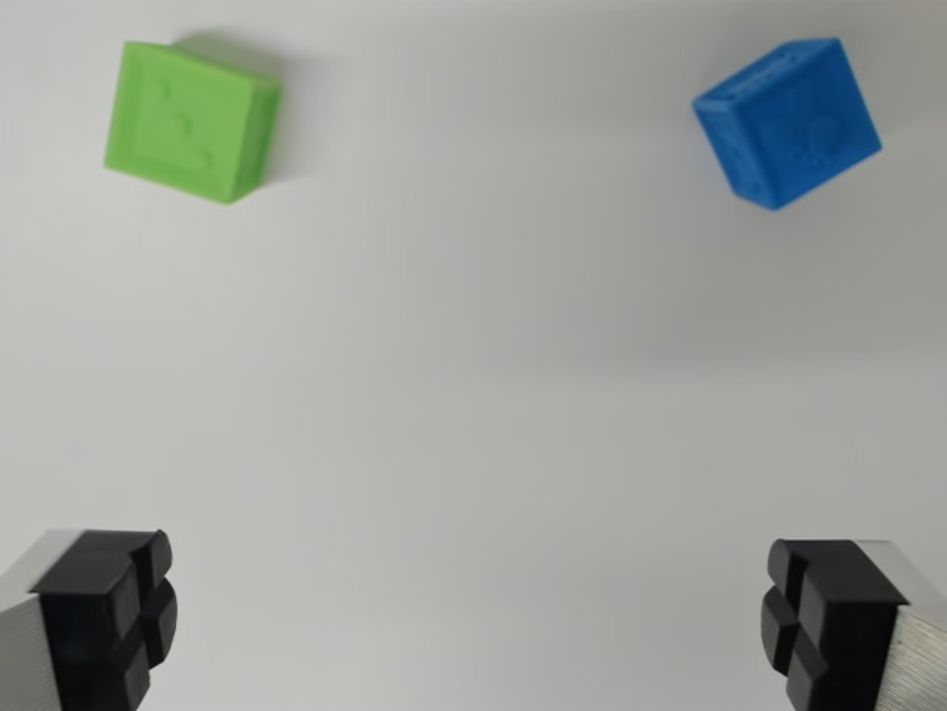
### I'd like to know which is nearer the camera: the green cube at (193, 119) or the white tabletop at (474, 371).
green cube

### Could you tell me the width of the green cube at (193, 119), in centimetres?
7.0

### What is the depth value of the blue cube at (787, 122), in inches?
13.2

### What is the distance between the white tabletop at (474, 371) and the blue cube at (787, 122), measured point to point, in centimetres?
19.8

